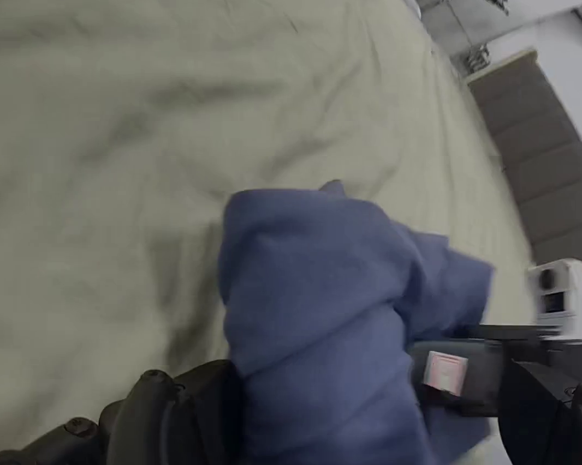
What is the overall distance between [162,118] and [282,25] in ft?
0.423

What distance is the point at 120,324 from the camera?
3.19 inches

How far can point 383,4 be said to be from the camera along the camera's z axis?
455mm

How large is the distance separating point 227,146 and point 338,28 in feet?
0.691

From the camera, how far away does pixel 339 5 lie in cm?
27.7

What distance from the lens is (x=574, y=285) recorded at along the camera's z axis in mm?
134

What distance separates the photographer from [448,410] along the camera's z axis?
132 millimetres

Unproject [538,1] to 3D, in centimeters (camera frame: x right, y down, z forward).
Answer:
(205.1, -218.5, 163.7)

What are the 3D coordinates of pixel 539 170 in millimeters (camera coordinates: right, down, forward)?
(869, -230, 837)

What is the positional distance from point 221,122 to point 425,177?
0.234 m

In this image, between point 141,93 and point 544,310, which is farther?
point 544,310

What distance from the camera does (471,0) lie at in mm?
2205

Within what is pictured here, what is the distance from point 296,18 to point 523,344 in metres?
0.269

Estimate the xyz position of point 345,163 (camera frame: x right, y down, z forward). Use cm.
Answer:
(3.3, -4.4, 18.9)

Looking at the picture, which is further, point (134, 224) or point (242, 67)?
point (242, 67)

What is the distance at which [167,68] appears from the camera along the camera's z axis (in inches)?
4.40

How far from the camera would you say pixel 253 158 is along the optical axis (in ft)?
0.446

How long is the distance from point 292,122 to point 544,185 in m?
1.098

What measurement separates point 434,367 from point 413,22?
0.849 m

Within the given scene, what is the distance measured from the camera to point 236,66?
0.142 m

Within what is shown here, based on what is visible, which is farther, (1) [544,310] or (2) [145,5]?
(1) [544,310]

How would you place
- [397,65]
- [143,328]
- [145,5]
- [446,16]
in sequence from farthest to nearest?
1. [446,16]
2. [397,65]
3. [145,5]
4. [143,328]

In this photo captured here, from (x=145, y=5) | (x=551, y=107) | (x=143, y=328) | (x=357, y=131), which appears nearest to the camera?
(x=143, y=328)
